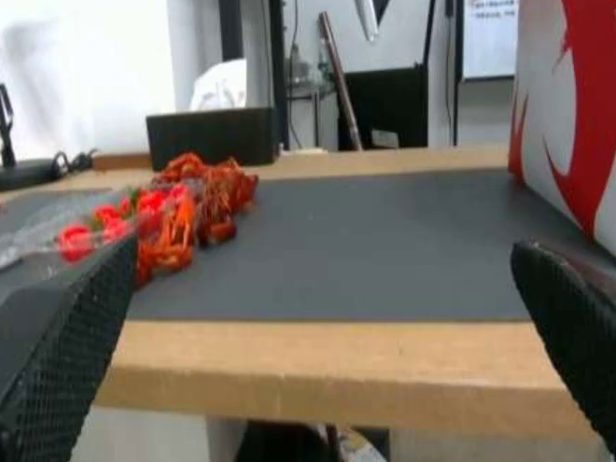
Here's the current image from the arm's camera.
camera depth of the point at 436,335:
10.2 inches
more distant of the point at 119,6 / the point at 488,301:
the point at 119,6
the point at 124,165 depth estimate:
35.5 inches
the point at 357,56 depth value:
110.0 inches
closer to viewer the point at 219,173 vs the point at 284,218:
the point at 284,218
measured distance the point at 124,165 to the point at 119,6:
9.7 inches
